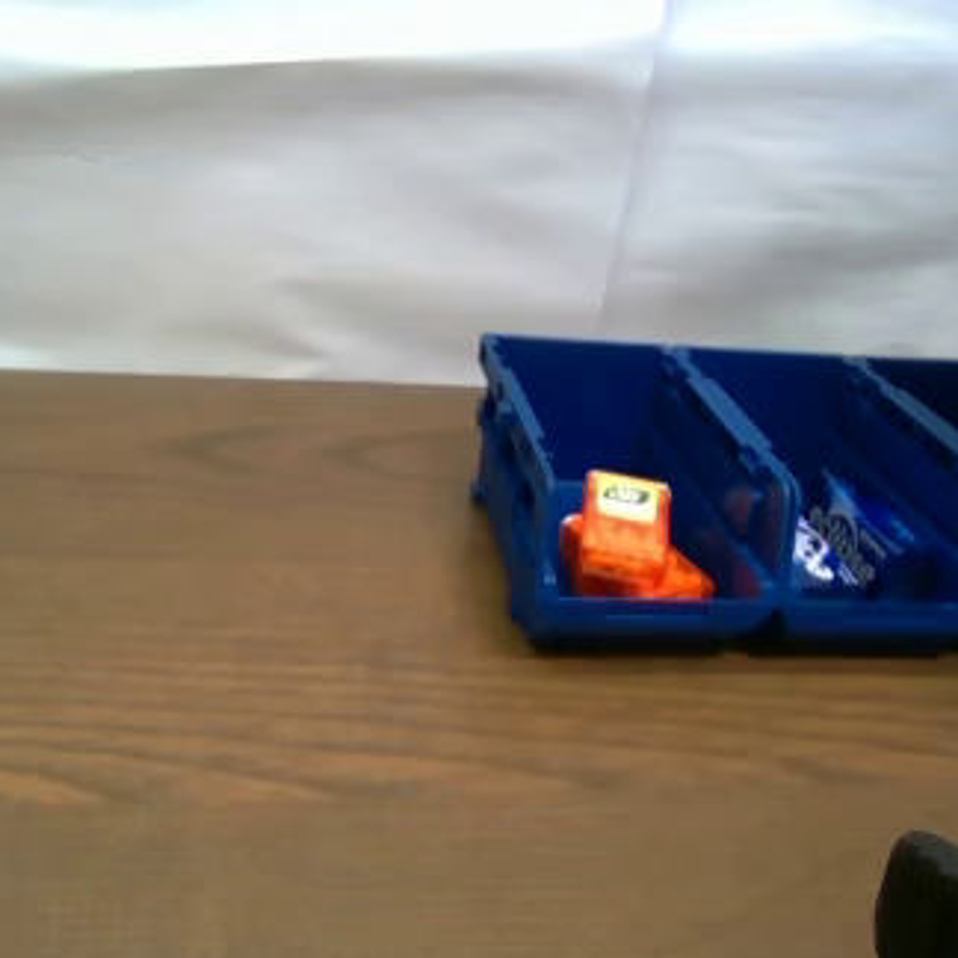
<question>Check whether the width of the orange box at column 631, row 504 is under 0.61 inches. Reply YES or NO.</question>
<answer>NO</answer>
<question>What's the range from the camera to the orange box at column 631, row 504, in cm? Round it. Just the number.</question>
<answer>41</answer>
